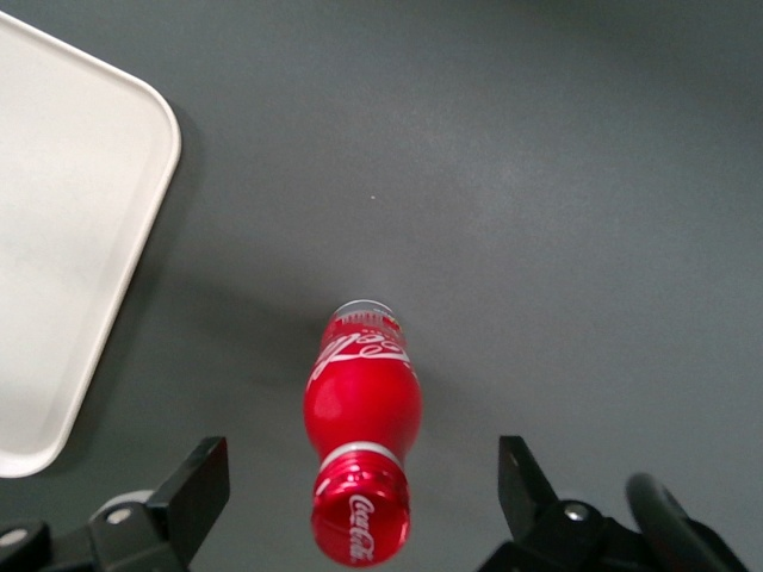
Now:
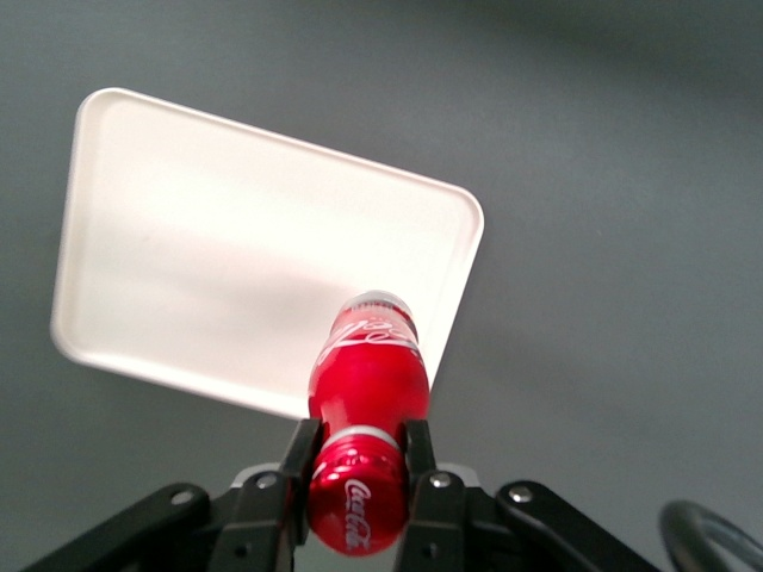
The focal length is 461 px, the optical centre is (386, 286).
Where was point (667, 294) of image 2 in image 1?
[469, 317]
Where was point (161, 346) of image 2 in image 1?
out of view
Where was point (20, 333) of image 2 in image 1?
out of view
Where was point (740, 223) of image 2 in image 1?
[584, 225]
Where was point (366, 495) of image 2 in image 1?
moved
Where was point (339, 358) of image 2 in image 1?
moved
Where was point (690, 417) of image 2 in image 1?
[494, 514]
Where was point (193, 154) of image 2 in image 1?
out of view
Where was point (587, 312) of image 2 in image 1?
hidden
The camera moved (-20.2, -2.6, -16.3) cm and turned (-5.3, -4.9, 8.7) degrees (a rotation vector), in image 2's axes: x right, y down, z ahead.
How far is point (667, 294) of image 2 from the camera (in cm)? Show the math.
Match in image 1: (469, 317)
Lens distortion: small
With the camera's turn undone = (469, 317) rotated by (5.3, 4.9, -8.7) degrees = (511, 258)
Parallax in x = 511 - 667 = -156 px
Pixels from centre = 511 - 386 = 125 px
Depth = (focal length * move right - pixels from centre * move ahead) / parallax = (461 * (-20.2) - 125 * (-16.3)) / (-156) = (-9312.2 - (-2037.5)) / (-156) = -7274.7 / (-156) = 46.6 cm
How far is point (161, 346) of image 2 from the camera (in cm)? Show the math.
Match in image 1: out of view, so can't triangulate
Depth ≈ 44.7 cm
